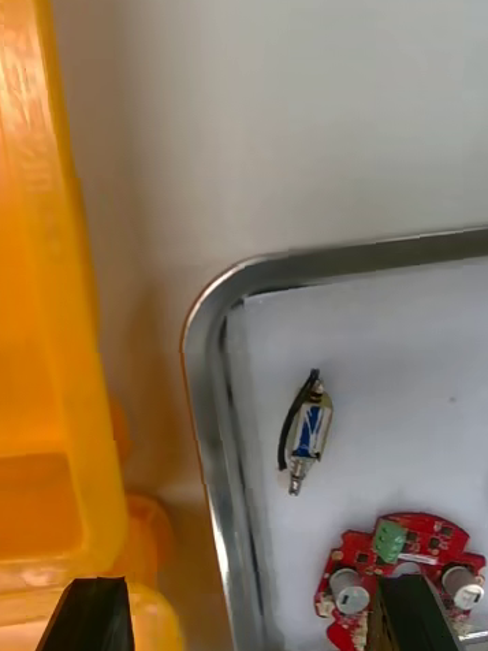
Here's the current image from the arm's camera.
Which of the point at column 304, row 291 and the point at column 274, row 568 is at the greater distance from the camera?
Out of the point at column 304, row 291 and the point at column 274, row 568, the one further from the camera is the point at column 274, row 568.
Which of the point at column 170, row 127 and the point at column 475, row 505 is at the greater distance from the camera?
Out of the point at column 170, row 127 and the point at column 475, row 505, the one further from the camera is the point at column 475, row 505.
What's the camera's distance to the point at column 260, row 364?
The point at column 260, row 364 sits 24.4 centimetres from the camera.
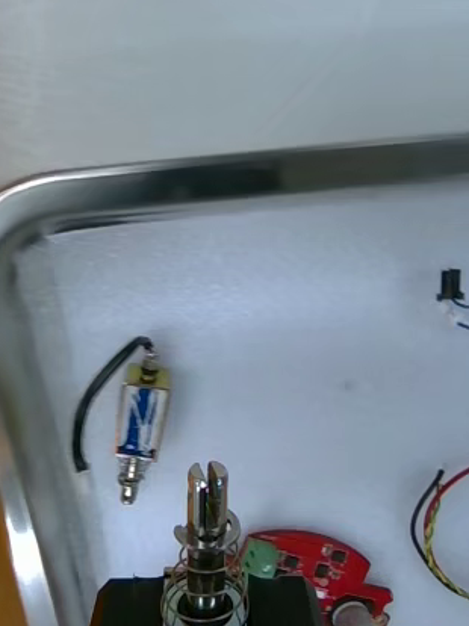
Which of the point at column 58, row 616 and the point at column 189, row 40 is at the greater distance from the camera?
Out of the point at column 58, row 616 and the point at column 189, row 40, the one further from the camera is the point at column 58, row 616.
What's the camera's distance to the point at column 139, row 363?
The point at column 139, row 363 sits 20.1 centimetres from the camera.
